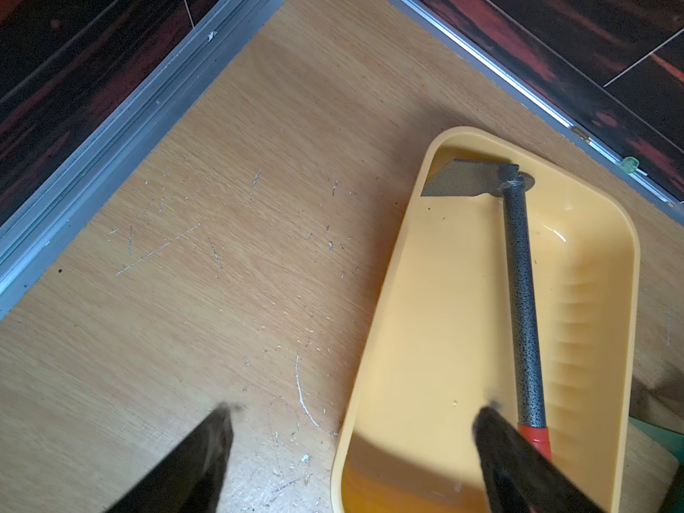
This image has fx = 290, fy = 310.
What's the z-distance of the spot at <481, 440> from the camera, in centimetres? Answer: Roughly 8.9 centimetres
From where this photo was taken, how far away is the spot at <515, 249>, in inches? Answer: Roughly 11.6 inches
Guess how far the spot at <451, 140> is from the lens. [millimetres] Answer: Roughly 282 millimetres
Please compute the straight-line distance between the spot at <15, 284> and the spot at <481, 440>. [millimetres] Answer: Roughly 391 millimetres
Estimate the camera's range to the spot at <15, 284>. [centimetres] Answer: Roughly 27.0 centimetres
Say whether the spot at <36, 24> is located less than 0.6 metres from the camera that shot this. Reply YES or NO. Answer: YES
